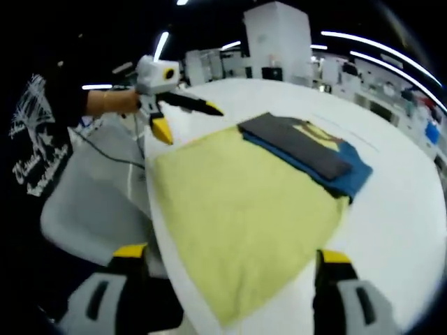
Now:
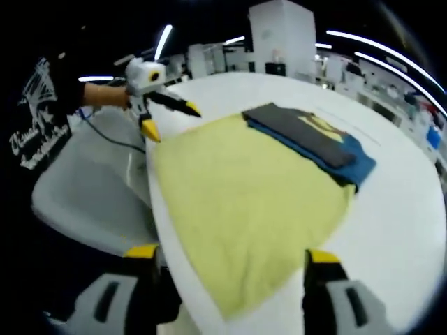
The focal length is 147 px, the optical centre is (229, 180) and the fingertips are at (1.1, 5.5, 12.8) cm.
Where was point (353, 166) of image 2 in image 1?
[348, 176]
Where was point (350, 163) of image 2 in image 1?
[345, 173]
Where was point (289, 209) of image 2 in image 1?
[282, 223]
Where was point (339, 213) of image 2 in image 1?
[332, 225]
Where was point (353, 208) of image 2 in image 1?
[347, 220]
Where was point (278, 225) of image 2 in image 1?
[272, 238]
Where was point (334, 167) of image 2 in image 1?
[329, 180]
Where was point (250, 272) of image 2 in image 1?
[244, 283]
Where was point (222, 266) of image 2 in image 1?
[219, 278]
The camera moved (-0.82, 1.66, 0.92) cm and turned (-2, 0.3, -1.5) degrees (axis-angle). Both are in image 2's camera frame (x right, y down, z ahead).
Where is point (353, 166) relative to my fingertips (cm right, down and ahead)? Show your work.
In image 1: (348, 176)
Lens distortion: too large to triangulate
Depth by eye ≈ 19.5 cm
Right of the camera ≈ 22.3 cm
Down from the camera ≈ -2.6 cm
From the fingertips = (right, down, depth) - fingertips = (22.3, -2.6, 19.5) - (1.1, 5.5, 12.8) = (21.2, -8.1, 6.7) cm
Between the fingers? no
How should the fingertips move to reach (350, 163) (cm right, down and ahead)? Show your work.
In image 1: (345, 173)
Lens distortion: too large to triangulate
Depth by eye ≈ 20.2 cm
Right of the camera ≈ 22.3 cm
Down from the camera ≈ -3.2 cm
From the fingertips = (right, down, depth) - fingertips = (22.3, -3.2, 20.2) - (1.1, 5.5, 12.8) = (21.2, -8.7, 7.4) cm
Between the fingers? no
